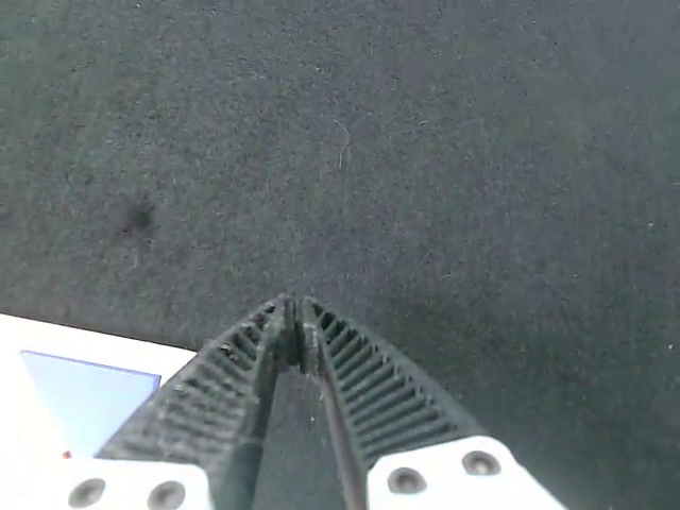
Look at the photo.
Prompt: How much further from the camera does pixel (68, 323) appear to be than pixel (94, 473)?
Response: 9.9 cm

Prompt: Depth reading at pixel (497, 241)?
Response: 18.9 cm

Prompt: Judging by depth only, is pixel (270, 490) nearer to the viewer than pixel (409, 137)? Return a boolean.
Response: true

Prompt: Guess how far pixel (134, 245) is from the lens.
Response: 18.1 cm

